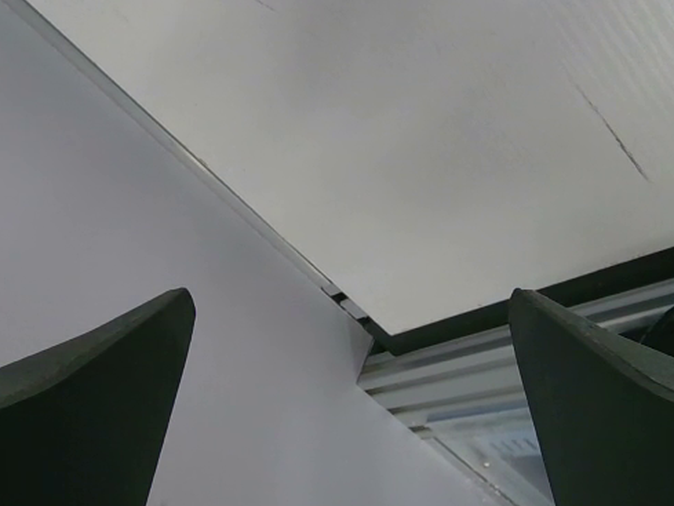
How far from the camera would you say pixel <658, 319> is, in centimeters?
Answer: 29.5 centimeters, roughly.
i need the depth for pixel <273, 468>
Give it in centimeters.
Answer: I'd say 39.3 centimeters.
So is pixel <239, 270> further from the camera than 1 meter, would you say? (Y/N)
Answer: N
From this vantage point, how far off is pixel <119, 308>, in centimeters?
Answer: Somewhere near 35.5 centimeters.
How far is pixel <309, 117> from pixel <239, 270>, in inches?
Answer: Roughly 6.8 inches in a straight line.
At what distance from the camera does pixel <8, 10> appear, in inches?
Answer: Depth: 14.5 inches.
